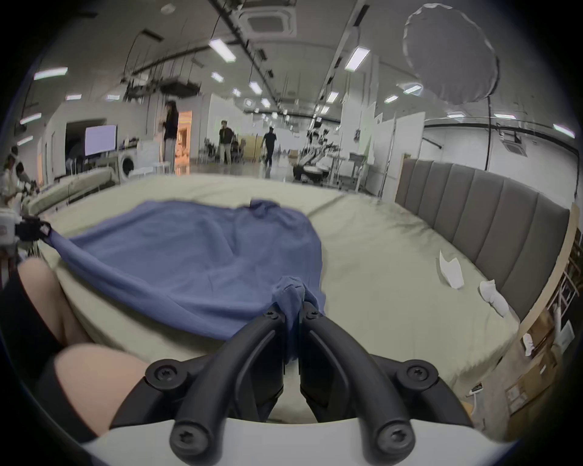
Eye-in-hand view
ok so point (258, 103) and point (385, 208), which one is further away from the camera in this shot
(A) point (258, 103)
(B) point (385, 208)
A
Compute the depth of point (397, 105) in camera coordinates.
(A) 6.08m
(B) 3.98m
A
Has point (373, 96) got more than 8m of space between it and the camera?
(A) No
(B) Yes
A
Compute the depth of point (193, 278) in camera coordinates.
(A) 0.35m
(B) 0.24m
B
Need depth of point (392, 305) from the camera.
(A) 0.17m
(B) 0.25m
B
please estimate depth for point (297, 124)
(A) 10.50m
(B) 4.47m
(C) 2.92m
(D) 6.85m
D
